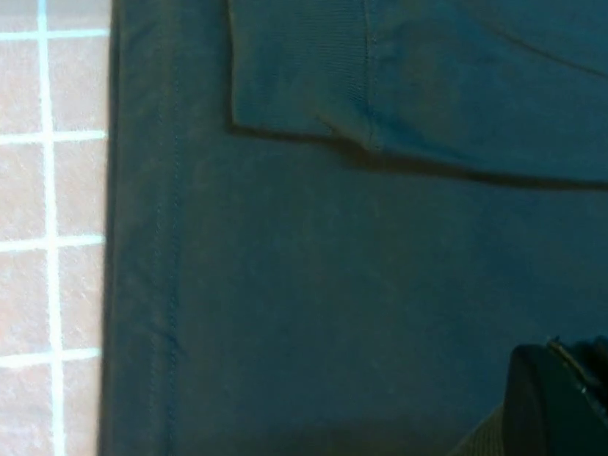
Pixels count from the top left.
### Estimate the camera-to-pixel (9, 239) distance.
Somewhere near 22.9 cm.

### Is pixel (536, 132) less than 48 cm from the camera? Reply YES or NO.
YES

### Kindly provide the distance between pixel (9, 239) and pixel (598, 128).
My estimate is 22.1 cm.

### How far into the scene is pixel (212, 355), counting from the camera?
Its depth is about 22.8 cm.

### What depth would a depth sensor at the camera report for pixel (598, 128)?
I'd say 25.7 cm.

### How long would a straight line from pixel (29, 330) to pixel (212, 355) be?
That's roughly 6.1 cm.

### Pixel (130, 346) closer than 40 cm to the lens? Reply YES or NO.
YES

